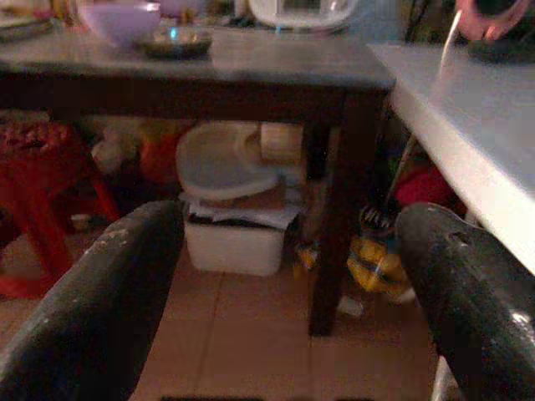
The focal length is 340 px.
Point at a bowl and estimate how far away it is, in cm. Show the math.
Location: (125, 29)
Edges: (87, 25), (158, 24)
Size in pixels = √((158 − 87)² + (25 − 24)²) = 71 px
Physical size ≈ 11.7 cm
Distance = focal length × physical size ÷ size in pixels = 340 × 11.7 ÷ 71 = 56.0 cm
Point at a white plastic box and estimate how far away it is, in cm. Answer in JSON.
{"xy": [220, 248], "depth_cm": 99.3}
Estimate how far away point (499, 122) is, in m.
0.33
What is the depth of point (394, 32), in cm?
98.9
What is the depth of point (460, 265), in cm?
7.0
